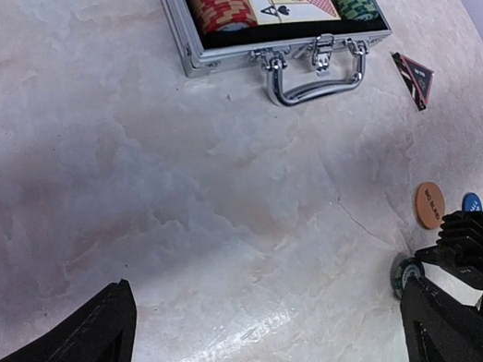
How far does the blue disc seen at column 470, row 202 sit to either side of the jaws in centimetres? Positive means right. -> 24.5
Estimate the distance between the camera and the orange disc seen at column 429, row 202. [centimetres] -> 29.3
Teleop check — nudging the hand 50 cm forward, would it still be short of the blue disc seen at column 470, row 202? (Y/N) -> N
Which way, and how far, should the hand shift sideways to be centered on the orange disc seen at column 429, row 202 in centimetres? Positive means right. -> 16.5
